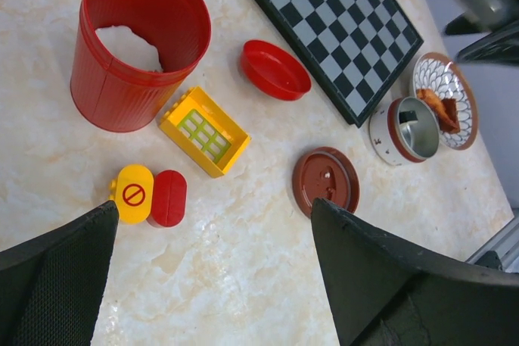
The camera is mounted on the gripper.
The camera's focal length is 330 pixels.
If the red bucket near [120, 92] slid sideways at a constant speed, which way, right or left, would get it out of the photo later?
right
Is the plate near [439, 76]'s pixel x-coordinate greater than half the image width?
yes
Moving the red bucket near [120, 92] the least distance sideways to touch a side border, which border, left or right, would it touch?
left
